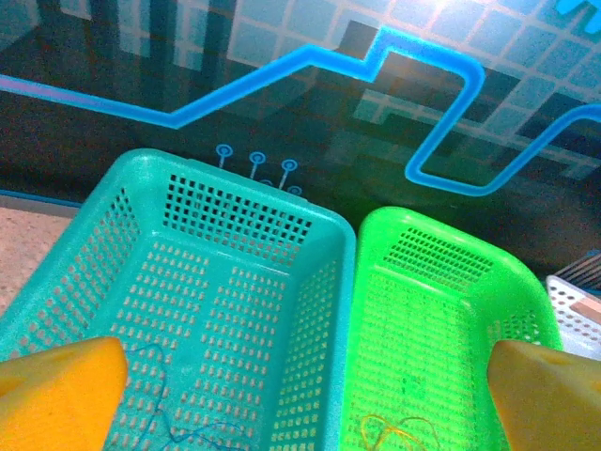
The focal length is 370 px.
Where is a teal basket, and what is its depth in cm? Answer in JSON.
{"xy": [235, 188], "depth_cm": 40.0}
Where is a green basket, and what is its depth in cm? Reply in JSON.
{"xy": [441, 254], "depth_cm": 49.5}
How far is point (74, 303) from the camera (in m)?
0.322
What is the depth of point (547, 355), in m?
0.080
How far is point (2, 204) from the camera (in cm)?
42.1
